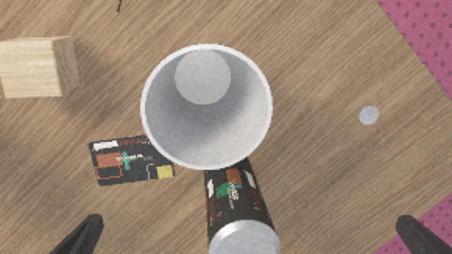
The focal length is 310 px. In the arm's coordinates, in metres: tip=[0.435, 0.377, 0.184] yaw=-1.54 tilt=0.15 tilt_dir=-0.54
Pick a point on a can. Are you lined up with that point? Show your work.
Can: pixel (239, 223)
Spot straight below the gripper: (213, 85)
Error right in the image ≈ 0.010 m
Error up in the image ≈ -0.071 m
Image right, in the arm's axes = (cos(yaw), sin(yaw)) = (cos(-1.54), sin(-1.54)) = (0.031, -1.000)
Image up, in the arm's axes = (-sin(yaw), cos(yaw)) = (1.000, 0.031)
Move = error right · image right + error up · image up = 0.010 · (0.031, -1.000) + (-0.071) · (1.000, 0.031) = (-0.071, -0.012) m
Goal = tip + move = (0.435, 0.377) + (-0.071, -0.012) = (0.364, 0.365) m
Distance to move = √((-0.071)² + (-0.012)²) = 0.072 m
Lined up (within 0.02 m)? 0.072 ≥ 0.02, so no
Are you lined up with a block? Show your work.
Block: pixel (36, 66)
Spot straight below the gripper: (213, 85)
Error right in the image ≈ -0.150 m
Error up in the image ≈ 0.031 m
Image right, in the arm's axes = (cos(yaw), sin(yaw)) = (cos(-1.54), sin(-1.54)) = (0.031, -1.000)
Image up, in the arm's axes = (-sin(yaw), cos(yaw)) = (1.000, 0.031)
Move = error right · image right + error up · image up = -0.150 · (0.031, -1.000) + 0.031 · (1.000, 0.031) = (0.026, 0.151) m
Goal = tip + move = (0.435, 0.377) + (0.026, 0.151) = (0.461, 0.528) m
Distance to move = √(0.026² + 0.151²) = 0.153 m
Lined up (within 0.02 m)? 0.153 ≥ 0.02, so no
